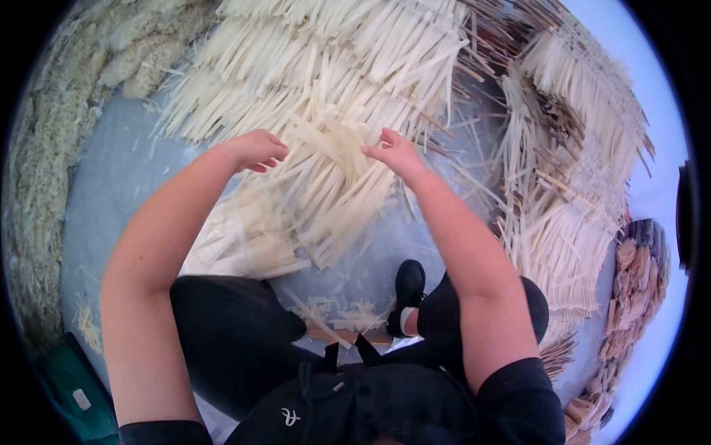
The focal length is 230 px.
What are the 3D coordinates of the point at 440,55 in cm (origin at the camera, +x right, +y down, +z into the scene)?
(29.9, -52.7, 55.2)

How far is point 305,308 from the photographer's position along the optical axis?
64.2 cm

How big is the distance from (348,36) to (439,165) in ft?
1.825

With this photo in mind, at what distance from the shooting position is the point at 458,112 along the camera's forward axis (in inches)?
31.37

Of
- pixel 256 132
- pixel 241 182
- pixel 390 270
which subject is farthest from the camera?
pixel 390 270

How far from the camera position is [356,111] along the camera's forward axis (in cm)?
62.7

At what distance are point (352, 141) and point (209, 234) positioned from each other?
45.0 cm

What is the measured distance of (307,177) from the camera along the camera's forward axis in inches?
25.04

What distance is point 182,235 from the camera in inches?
7.96

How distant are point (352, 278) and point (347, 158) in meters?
0.350

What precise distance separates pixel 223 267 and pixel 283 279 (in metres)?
0.191

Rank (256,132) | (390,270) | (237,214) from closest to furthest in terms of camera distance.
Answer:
1. (256,132)
2. (237,214)
3. (390,270)

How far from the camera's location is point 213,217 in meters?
0.536

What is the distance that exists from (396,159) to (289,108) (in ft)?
1.469

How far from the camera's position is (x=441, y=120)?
28.59 inches

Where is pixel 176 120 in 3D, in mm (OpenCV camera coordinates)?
(-666, -380, 630)

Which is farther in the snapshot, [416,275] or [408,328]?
[416,275]

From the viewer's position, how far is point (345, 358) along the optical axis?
627 millimetres

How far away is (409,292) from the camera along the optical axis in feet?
2.019

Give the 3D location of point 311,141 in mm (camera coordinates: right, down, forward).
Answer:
(-104, -216, 612)

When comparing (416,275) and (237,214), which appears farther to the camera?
(416,275)

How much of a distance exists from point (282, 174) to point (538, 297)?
0.680 metres
